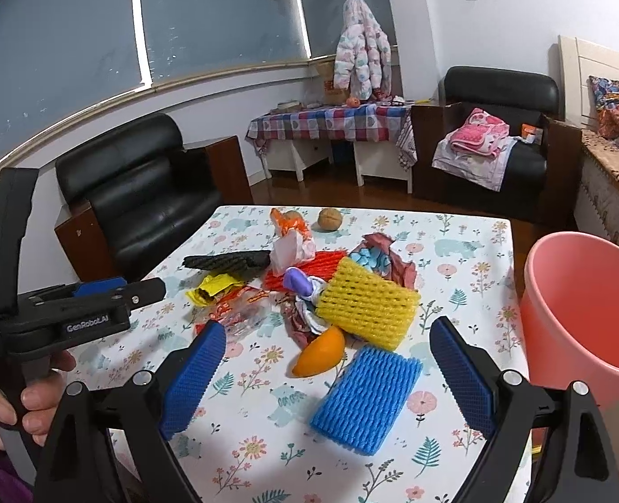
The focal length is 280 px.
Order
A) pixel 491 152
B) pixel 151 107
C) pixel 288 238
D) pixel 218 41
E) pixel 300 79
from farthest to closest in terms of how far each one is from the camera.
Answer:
pixel 300 79, pixel 218 41, pixel 151 107, pixel 491 152, pixel 288 238

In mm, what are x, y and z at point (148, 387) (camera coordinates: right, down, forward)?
(-50, 41, 66)

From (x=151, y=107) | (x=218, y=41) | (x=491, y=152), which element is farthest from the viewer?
(x=218, y=41)

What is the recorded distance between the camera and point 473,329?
8.59 inches

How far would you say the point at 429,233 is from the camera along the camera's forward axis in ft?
1.165

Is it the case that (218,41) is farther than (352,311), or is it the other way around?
(218,41)

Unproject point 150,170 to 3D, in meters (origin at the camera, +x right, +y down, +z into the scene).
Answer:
(-0.889, -0.438, 1.303)

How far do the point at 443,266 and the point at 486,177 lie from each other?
43.03 inches

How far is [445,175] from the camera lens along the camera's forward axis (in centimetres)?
127.7

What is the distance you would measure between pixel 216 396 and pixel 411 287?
20.0cm

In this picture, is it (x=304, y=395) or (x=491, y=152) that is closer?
(x=304, y=395)

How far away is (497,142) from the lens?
1.002 meters

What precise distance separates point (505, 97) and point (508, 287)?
1663 mm

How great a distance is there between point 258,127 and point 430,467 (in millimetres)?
2222

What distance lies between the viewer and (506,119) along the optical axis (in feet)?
3.825

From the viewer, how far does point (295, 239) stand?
294 millimetres

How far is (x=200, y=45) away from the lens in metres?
1.432

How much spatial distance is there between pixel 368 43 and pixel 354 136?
713 mm

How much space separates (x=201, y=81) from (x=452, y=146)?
1653 millimetres

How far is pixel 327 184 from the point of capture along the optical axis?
76.34 inches

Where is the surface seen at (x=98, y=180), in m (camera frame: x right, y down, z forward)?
(-1.127, -0.363, 1.107)

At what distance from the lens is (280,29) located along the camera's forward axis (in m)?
1.855

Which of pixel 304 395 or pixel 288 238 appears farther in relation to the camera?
pixel 288 238
